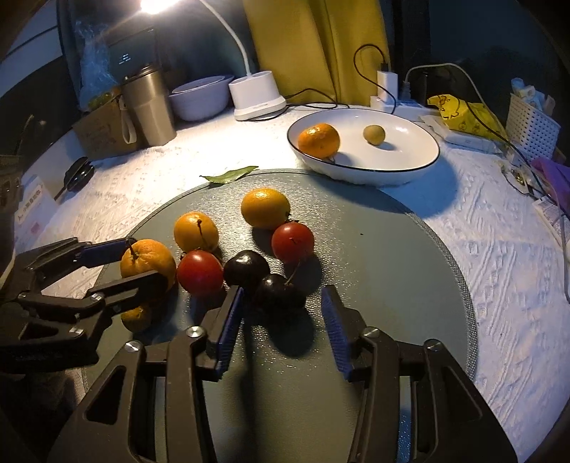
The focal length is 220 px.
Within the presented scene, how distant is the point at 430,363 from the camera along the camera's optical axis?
54 mm

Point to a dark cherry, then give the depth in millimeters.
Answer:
(281, 290), 112 millimeters

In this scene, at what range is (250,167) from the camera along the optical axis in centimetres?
24.0

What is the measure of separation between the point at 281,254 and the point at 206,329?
0.069 m

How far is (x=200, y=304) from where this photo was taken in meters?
0.136

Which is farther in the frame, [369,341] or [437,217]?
[437,217]

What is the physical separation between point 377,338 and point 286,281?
0.193 feet

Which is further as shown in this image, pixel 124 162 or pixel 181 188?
pixel 124 162

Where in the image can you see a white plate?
(410, 167)

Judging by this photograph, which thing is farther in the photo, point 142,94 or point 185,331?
point 142,94

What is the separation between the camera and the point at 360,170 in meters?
0.164

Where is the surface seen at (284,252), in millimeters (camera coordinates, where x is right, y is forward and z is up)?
(2, 134, -12)

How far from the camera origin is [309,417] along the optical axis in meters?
0.082

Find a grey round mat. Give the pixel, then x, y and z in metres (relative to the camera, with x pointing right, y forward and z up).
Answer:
(410, 249), at (0.093, 0.140, -0.012)

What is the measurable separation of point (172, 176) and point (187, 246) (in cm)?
16.5

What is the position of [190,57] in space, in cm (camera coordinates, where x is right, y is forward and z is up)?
(-23.0, 38.4, 44.3)

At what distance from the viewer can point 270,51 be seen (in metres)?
0.326

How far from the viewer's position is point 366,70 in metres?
0.302

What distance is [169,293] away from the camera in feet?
0.475

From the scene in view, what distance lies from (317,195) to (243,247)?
80 millimetres
